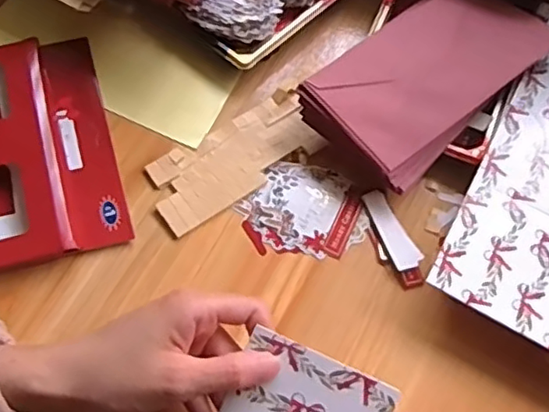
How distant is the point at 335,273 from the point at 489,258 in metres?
0.098

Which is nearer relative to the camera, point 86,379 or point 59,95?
point 86,379

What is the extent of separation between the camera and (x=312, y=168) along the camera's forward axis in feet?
1.552

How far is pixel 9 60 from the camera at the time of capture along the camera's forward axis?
46.6cm

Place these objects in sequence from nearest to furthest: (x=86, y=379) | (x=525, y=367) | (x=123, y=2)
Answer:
(x=86, y=379) < (x=525, y=367) < (x=123, y=2)

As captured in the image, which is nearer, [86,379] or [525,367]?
[86,379]

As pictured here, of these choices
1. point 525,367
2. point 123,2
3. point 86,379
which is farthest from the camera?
point 123,2

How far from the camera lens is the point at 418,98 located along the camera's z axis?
46.2 cm

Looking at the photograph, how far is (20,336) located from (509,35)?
42.2cm

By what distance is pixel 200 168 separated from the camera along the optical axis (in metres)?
0.461

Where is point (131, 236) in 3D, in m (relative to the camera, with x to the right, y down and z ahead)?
(-0.104, 0.022, 0.428)

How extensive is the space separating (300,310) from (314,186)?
0.096 metres

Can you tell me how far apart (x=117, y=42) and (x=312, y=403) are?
33.5 centimetres

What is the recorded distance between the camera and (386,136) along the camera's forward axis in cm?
44.8

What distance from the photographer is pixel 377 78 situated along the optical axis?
46.6 cm

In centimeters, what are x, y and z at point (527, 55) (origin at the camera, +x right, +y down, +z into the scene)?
(18.2, -11.2, 48.5)

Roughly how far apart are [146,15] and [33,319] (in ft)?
0.859

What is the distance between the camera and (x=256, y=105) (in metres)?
0.491

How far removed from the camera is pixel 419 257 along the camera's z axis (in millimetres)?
447

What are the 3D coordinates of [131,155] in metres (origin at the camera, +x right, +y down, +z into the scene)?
(-0.111, -0.039, 0.458)

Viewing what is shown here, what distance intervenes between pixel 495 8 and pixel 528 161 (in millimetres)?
144

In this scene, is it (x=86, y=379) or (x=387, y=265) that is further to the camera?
(x=387, y=265)

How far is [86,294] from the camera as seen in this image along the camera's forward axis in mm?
409
